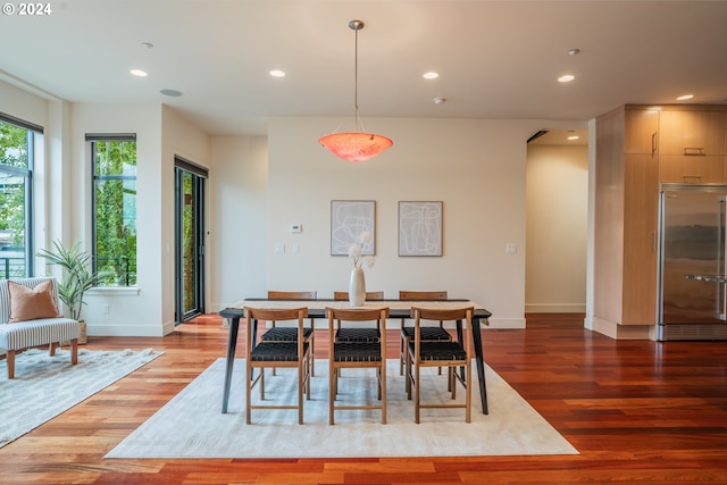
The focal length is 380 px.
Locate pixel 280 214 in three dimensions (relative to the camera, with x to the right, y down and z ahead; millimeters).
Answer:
(-1144, -389, 5254)

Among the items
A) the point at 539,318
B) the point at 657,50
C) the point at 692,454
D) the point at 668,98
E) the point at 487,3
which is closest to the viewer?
the point at 692,454

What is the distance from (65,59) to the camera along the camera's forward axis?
3.56 m

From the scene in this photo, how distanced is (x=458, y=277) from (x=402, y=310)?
8.67 feet

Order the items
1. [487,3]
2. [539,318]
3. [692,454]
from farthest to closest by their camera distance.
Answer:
1. [539,318]
2. [487,3]
3. [692,454]

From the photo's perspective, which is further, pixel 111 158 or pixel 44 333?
pixel 111 158

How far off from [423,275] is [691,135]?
3729 millimetres

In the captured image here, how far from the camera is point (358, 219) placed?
5250 millimetres

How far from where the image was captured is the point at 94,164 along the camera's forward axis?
4914 millimetres

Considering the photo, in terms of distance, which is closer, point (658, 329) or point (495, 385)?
point (495, 385)

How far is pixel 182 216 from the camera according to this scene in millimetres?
5734

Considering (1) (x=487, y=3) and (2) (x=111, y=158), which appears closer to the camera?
(1) (x=487, y=3)

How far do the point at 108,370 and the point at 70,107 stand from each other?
11.1 feet

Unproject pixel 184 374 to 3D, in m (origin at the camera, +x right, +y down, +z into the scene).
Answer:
(-1.64, 1.21, 3.52)

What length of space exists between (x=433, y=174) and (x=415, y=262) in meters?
1.25

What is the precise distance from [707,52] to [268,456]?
465 centimetres

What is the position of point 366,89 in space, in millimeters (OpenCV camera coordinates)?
(31, -1671, 4180)

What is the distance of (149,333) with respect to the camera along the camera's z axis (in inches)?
191

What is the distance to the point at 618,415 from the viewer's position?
2.71 meters

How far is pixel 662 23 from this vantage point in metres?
2.83

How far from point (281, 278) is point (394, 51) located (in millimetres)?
3233

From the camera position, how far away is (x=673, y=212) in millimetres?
4707

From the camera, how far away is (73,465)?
208 centimetres
